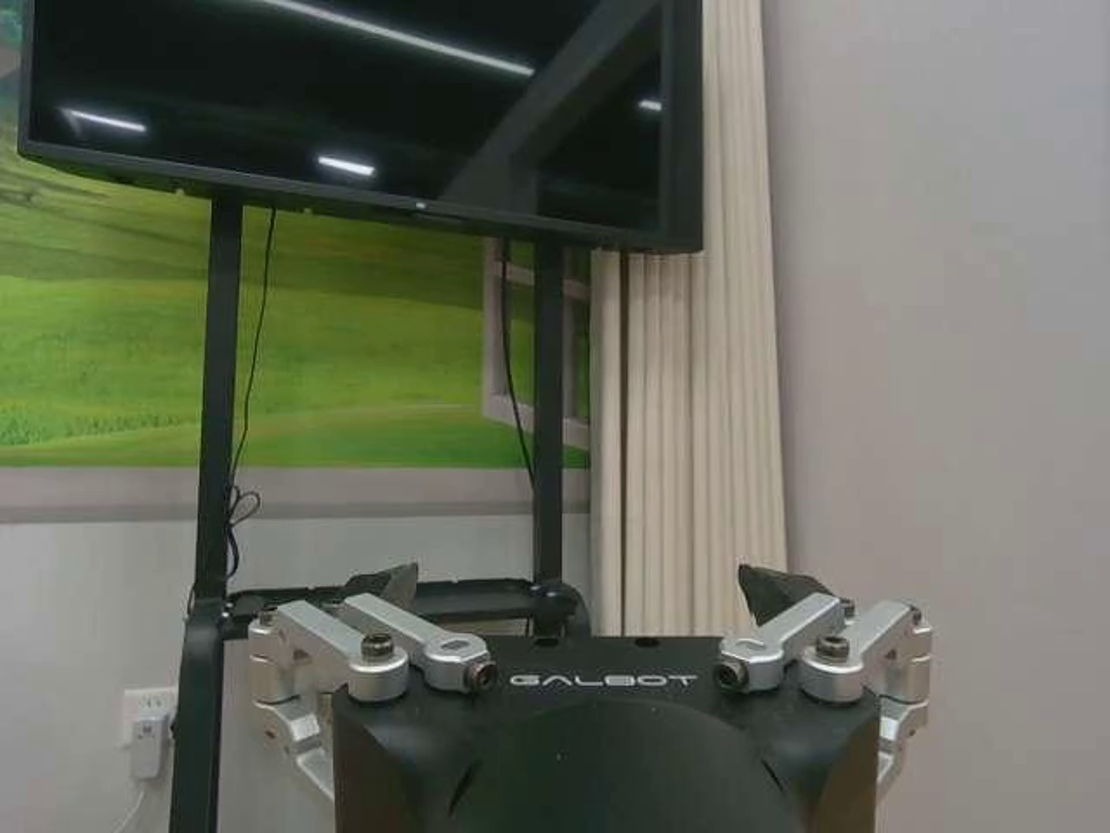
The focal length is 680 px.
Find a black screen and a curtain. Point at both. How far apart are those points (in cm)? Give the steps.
Black screen: at (349, 104), depth ≈ 94.0 cm
Curtain: at (685, 436), depth ≈ 120.6 cm
Difference in the image plane ≈ 70.1 cm
Depth difference = 120.6 - 94.0 = 26.6 cm
Total distance = √(difference in the image plane² + depth difference²) = √(70.1² + 26.6²) = 75.0 cm
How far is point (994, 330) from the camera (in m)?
0.924
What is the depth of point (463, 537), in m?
1.207
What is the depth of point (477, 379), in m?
1.231
